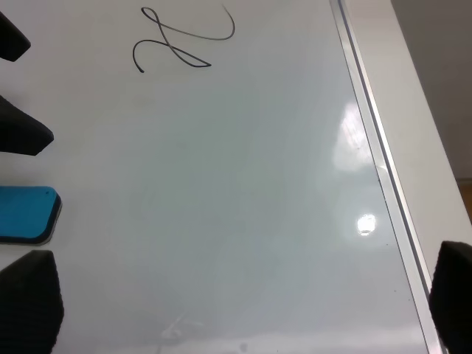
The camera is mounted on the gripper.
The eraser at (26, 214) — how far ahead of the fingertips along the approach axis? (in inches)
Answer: 10.8 in
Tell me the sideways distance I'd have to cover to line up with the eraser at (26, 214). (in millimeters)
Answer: Left 187 mm
